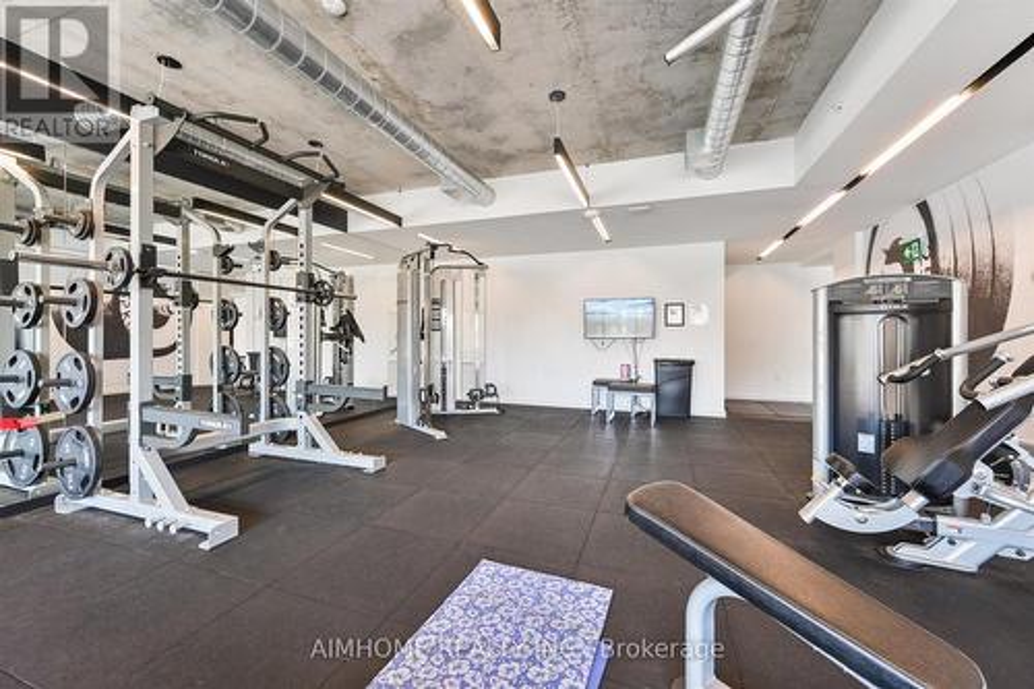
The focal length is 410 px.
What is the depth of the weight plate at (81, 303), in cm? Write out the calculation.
Endpoints: (80, 278), (80, 328)
Real size ≈ 33.4 cm
Size in the image = 328 - 278 = 50 px
Distance = focal length * real size / size in the image = 410 * 33.4 / 50 = 273.9 cm
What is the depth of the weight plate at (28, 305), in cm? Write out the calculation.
Endpoints: (28, 282), (28, 329)
Real size ≈ 32.4 cm
Size in the image = 329 - 282 = 47 px
Distance = focal length * real size / size in the image = 410 * 32.4 / 47 = 282.6 cm
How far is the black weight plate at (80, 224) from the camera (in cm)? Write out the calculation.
Endpoints: (82, 209), (82, 240)
Real size ≈ 23.2 cm
Size in the image = 240 - 209 = 31 px
Distance = focal length * real size / size in the image = 410 * 23.2 / 31 = 306.8 cm
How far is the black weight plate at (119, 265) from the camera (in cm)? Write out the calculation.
Endpoints: (118, 246), (121, 290)
Real size ≈ 29.9 cm
Size in the image = sqrt((121 - 118)^2 + (290 - 246)^2) = 44 px
Distance = focal length * real size / size in the image = 410 * 29.9 / 44 = 278.6 cm
